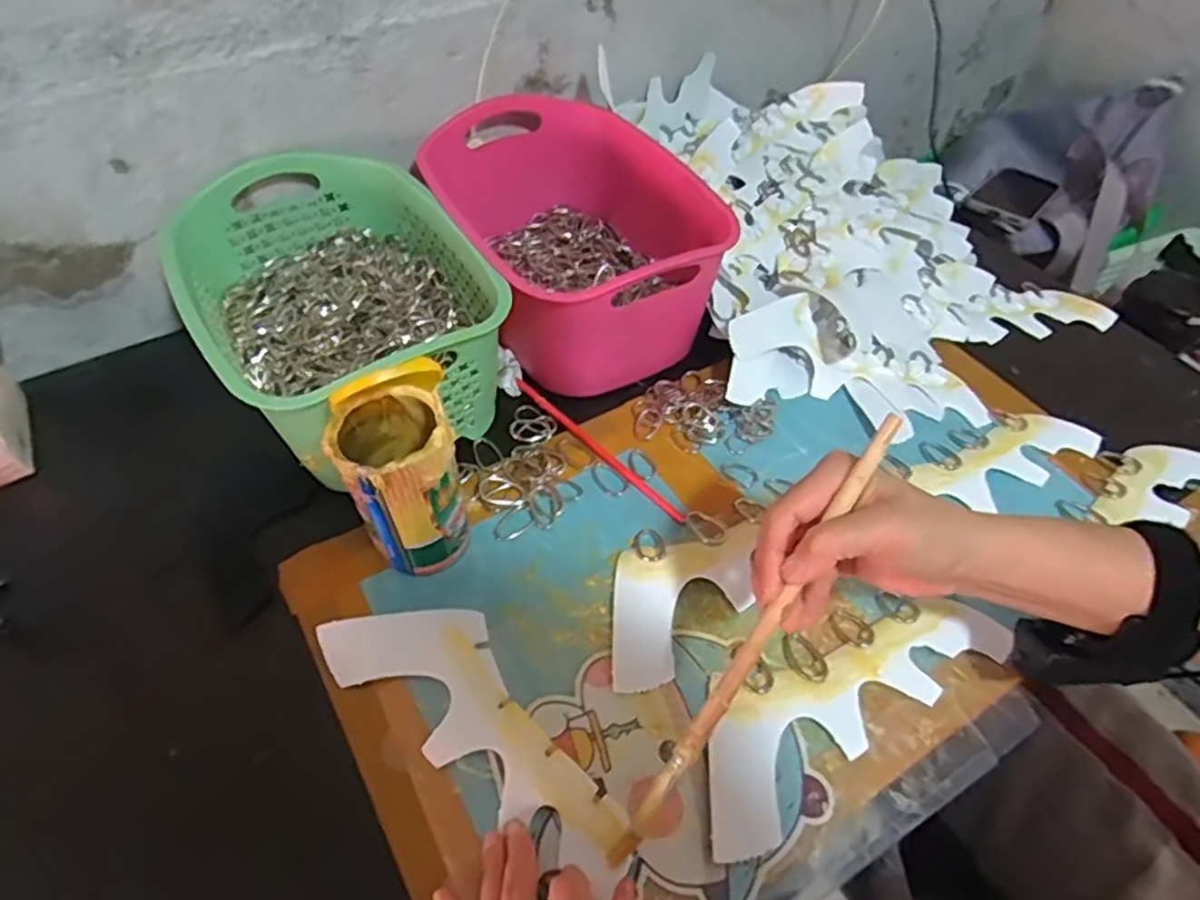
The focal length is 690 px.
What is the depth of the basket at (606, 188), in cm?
60.6
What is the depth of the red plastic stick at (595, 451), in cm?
53.2
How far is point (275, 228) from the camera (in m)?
0.471
